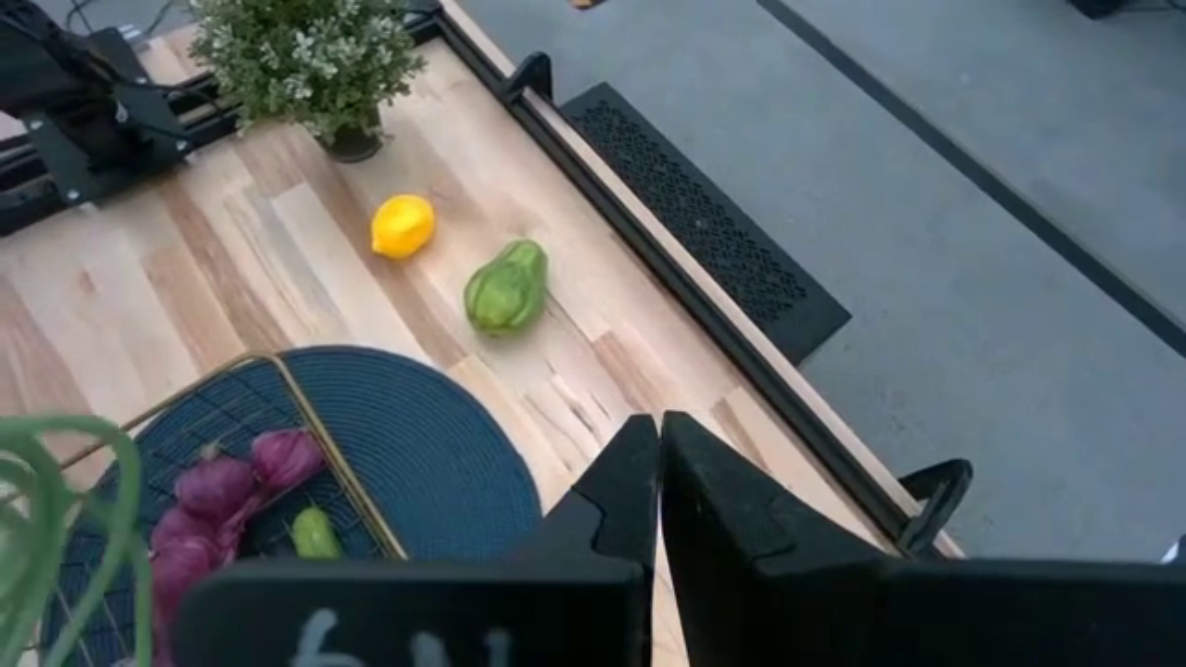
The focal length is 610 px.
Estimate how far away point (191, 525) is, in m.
0.441
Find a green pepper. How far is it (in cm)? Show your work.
Location: (504, 288)
Opposite edges: (487, 263), (534, 319)
Apparent size = sqrt((534 - 487)^2 + (319 - 263)^2) = 73 px
Actual size ≈ 6.6 cm
Depth = focal length * actual size / apparent size = 610 * 6.6 / 73 = 55.2 cm
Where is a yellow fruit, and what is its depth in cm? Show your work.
Location: (403, 225)
Opposite edges: (369, 226), (436, 226)
Apparent size = 436 - 369 = 67 px
Actual size ≈ 6.2 cm
Depth = focal length * actual size / apparent size = 610 * 6.2 / 67 = 56.4 cm
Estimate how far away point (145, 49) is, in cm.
70.3
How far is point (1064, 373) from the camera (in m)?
1.537
